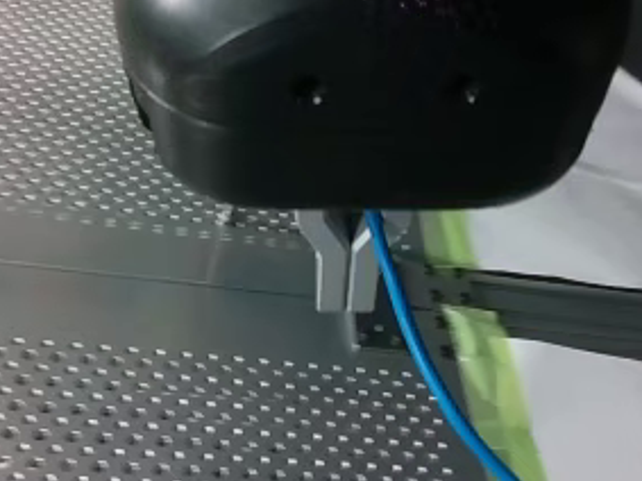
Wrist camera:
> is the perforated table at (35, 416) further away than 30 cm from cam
Yep.
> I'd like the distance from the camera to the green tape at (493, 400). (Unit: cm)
About 57 cm.
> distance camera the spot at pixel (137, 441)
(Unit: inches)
About 18 in.
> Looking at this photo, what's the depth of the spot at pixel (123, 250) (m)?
About 0.57 m.
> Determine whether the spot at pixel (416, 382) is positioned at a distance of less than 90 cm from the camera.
Yep.
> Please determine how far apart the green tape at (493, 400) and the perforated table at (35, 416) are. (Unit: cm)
About 35 cm.
